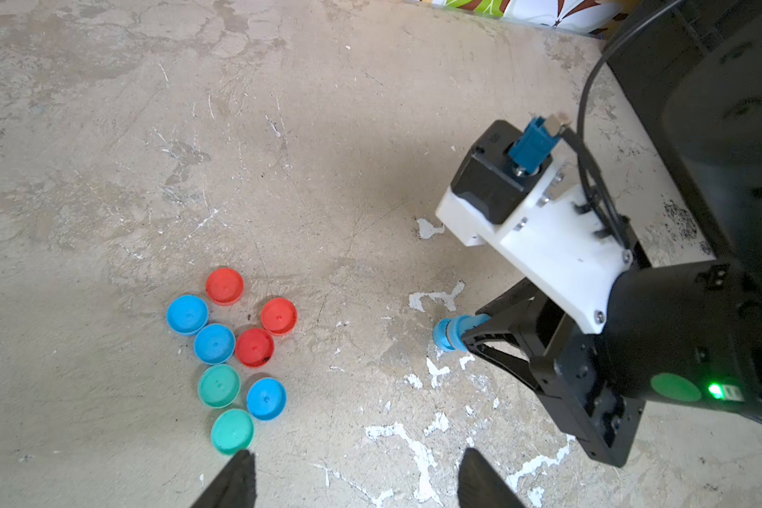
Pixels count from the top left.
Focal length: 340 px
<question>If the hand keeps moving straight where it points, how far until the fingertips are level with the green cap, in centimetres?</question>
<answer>9.3 cm.</answer>
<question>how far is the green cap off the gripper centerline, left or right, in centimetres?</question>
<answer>8.3 cm left.</answer>
